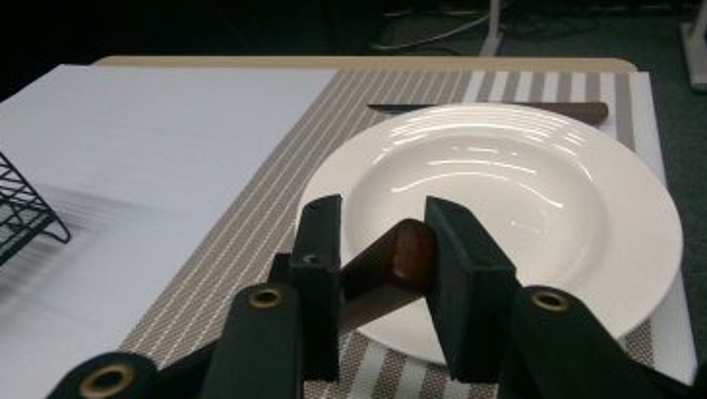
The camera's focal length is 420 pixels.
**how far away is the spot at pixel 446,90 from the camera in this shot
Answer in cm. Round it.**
42cm or so.

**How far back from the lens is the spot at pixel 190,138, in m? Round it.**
Its depth is about 0.43m.

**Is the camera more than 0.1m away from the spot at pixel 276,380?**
Nope.

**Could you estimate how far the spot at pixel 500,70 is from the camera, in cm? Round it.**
The depth is 43cm.

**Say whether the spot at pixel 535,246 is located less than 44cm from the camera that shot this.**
Yep.

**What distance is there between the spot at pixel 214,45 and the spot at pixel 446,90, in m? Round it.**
Close to 1.53m.

